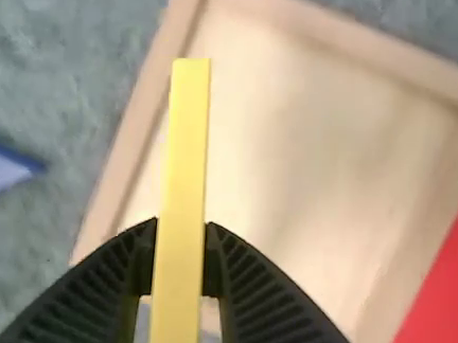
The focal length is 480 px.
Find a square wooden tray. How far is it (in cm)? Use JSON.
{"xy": [352, 138], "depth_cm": 17.9}
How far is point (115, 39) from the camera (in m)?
0.186
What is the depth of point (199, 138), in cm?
11.9
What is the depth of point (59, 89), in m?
0.191
